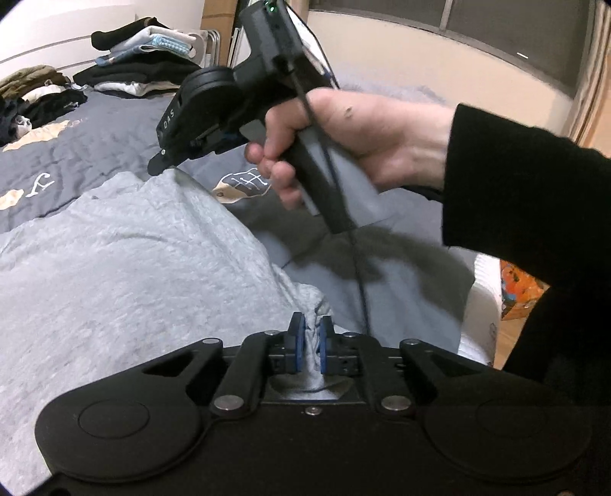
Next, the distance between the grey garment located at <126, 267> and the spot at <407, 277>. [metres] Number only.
0.210
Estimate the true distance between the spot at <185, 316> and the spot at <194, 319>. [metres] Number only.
0.006
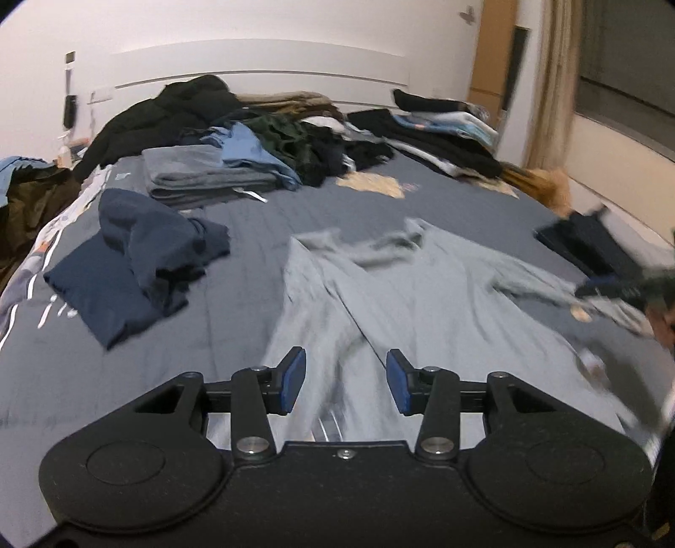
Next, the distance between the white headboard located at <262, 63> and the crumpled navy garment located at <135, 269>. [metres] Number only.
1.464
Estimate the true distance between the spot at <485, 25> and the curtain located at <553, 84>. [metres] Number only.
0.714
